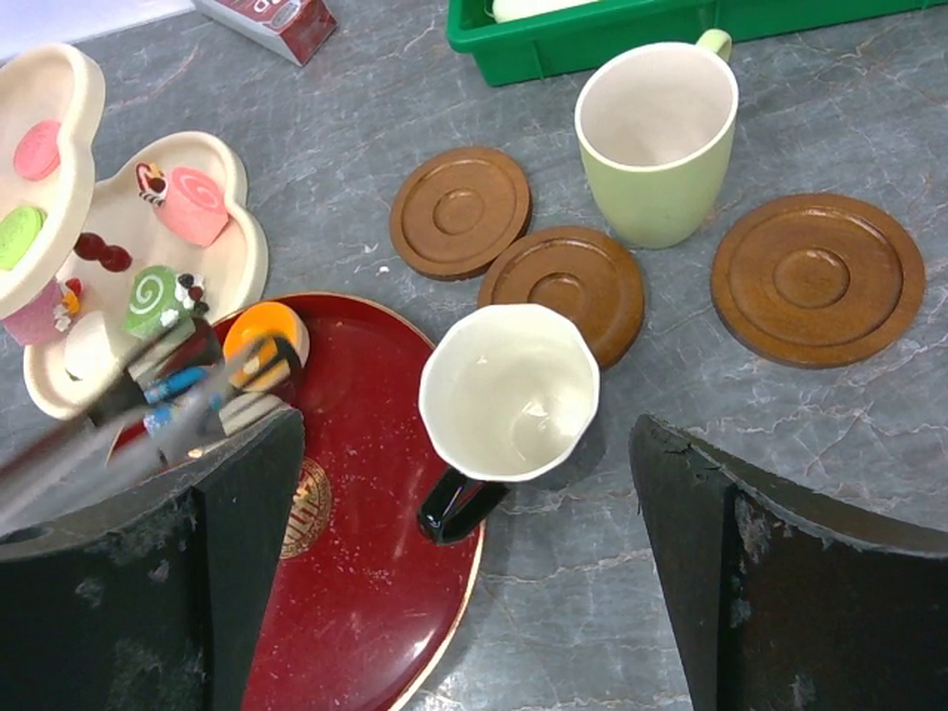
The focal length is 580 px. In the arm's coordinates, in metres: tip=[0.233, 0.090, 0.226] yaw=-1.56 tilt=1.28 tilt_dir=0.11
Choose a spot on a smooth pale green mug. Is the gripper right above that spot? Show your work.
Smooth pale green mug: pixel (656, 111)
Going straight down, the gripper lands at: (582, 515)
Offset right in the image ≈ 0.071 m
Offset up in the image ≈ 0.222 m
Image right, in the arm's axes = (cos(yaw), sin(yaw)) = (cos(-1.56), sin(-1.56)) = (0.011, -1.000)
Image up, in the arm's axes = (-sin(yaw), cos(yaw)) = (1.000, 0.011)
Move = offset right × image right + offset up × image up = 0.071 × (0.011, -1.000) + 0.222 × (1.000, 0.011) = (0.223, -0.069) m
Goal = tip + move = (0.233, 0.090) + (0.223, -0.069) = (0.456, 0.021) m
Distance to move = √(0.223² + (-0.069)²) = 0.233 m
Lined up (within 0.02 m)? 0.233 ≥ 0.02, so no
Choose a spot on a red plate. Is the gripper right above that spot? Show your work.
Red plate: pixel (366, 599)
Going straight down, the gripper lands at: (582, 515)
Offset right in the image ≈ -0.137 m
Offset up in the image ≈ -0.045 m
Image right, in the arm's axes = (cos(yaw), sin(yaw)) = (cos(-1.56), sin(-1.56)) = (0.011, -1.000)
Image up, in the arm's axes = (-sin(yaw), cos(yaw)) = (1.000, 0.011)
Move = offset right × image right + offset up × image up = -0.137 × (0.011, -1.000) + (-0.045) × (1.000, 0.011) = (-0.047, 0.137) m
Goal = tip + move = (0.233, 0.090) + (-0.047, 0.137) = (0.186, 0.227) m
Distance to move = √((-0.047)² + 0.137²) = 0.145 m
Lined up (within 0.02 m)? 0.145 ≥ 0.02, so no
